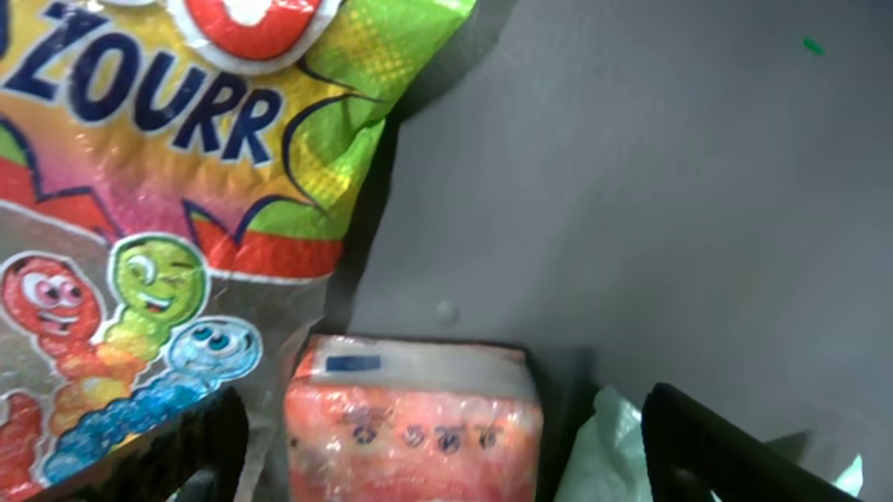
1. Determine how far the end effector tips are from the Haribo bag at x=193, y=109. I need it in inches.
3 in
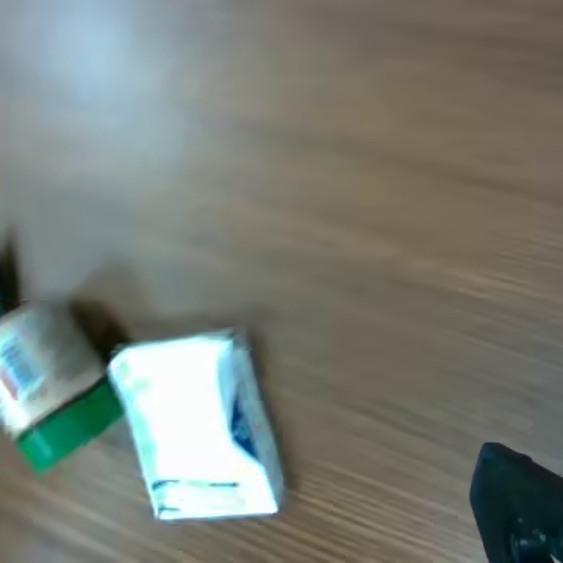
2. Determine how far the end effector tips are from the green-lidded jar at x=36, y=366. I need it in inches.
9 in
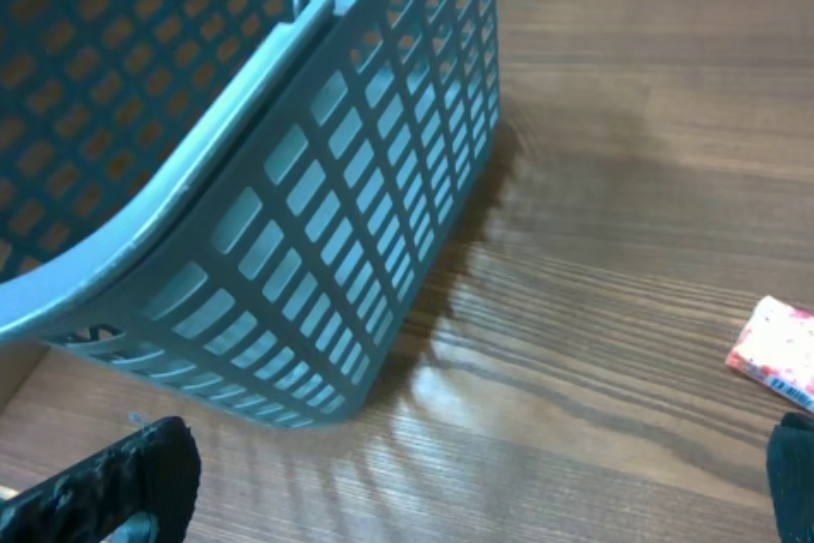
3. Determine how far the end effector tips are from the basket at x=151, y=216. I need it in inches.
5 in
